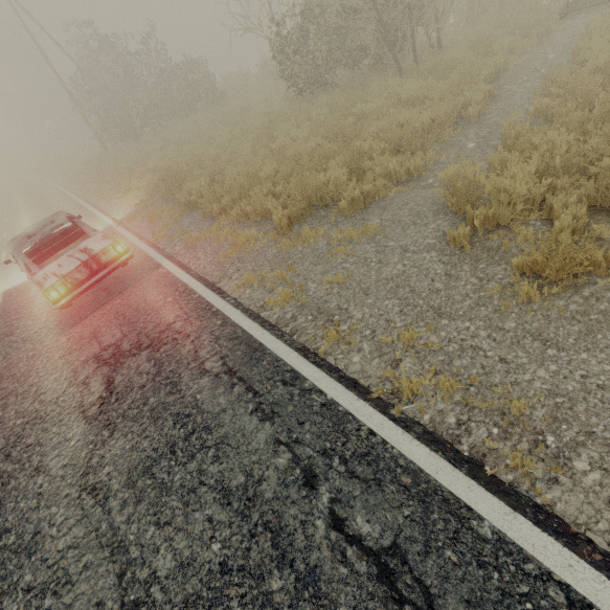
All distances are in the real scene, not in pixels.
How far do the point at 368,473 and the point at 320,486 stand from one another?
0.40m

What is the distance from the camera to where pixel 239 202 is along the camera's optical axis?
8.35 m

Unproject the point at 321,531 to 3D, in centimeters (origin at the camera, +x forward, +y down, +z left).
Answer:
(242, 167, -13)

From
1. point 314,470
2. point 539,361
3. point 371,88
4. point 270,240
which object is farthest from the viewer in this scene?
point 371,88

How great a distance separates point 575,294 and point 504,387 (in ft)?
4.41

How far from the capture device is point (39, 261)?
743 cm

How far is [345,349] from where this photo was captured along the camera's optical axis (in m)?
3.85

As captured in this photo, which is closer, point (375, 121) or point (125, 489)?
point (125, 489)

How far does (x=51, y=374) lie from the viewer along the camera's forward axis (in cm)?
536

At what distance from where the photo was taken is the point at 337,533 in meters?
2.37

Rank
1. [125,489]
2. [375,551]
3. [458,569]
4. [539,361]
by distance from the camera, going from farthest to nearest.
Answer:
[125,489] → [539,361] → [375,551] → [458,569]

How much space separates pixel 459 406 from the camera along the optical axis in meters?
2.91

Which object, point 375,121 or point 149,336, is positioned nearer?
point 149,336

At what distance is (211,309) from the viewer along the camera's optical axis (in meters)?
5.26

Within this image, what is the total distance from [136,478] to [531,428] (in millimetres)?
3617

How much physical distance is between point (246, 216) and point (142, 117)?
23.8m

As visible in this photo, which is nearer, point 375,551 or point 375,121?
point 375,551

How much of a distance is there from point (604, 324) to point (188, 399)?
4283 mm

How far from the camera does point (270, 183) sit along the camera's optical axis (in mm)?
7916

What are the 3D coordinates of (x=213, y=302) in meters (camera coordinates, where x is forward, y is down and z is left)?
(5.39, -0.03, 1.45)

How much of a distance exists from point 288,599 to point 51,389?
15.4 feet

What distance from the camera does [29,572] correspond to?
295 centimetres
